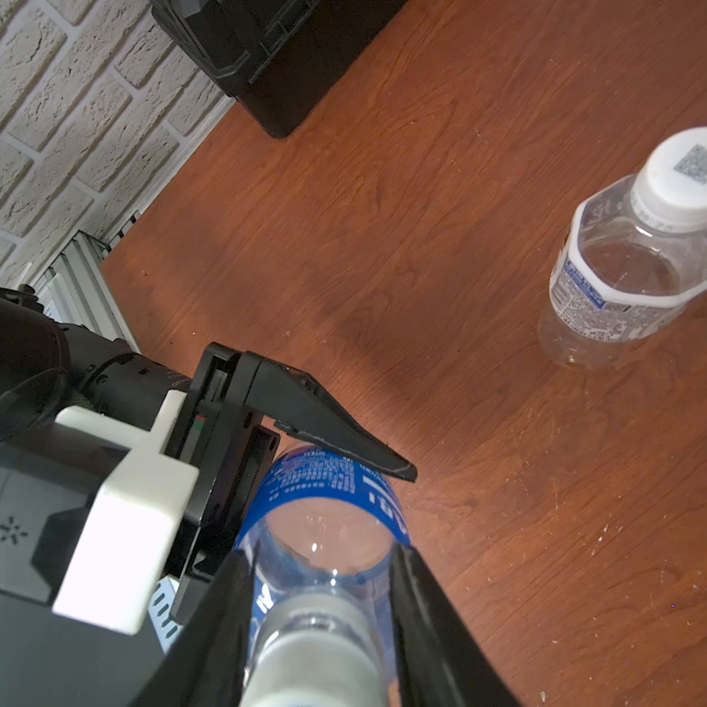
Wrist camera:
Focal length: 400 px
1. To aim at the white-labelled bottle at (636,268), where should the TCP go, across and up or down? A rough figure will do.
5in right / 2in up
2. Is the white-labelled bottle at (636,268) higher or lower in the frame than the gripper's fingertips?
higher
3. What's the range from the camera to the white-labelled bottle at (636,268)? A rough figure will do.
7in
